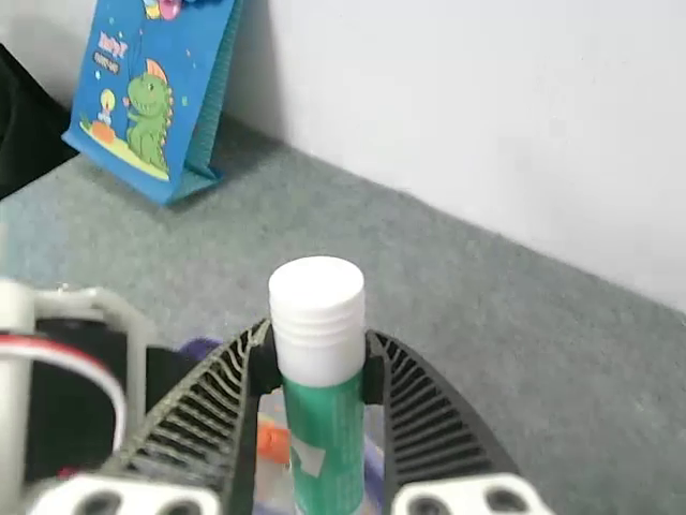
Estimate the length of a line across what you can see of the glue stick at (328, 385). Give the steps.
Actual span ≈ 2.0 cm
Endpoints: (283, 386), (360, 385)
Span in pixels = sqrt((360 - 283)^2 + (386 - 385)^2) = 77 px
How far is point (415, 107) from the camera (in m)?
0.480
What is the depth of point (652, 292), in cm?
42.8
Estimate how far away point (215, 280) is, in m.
0.505
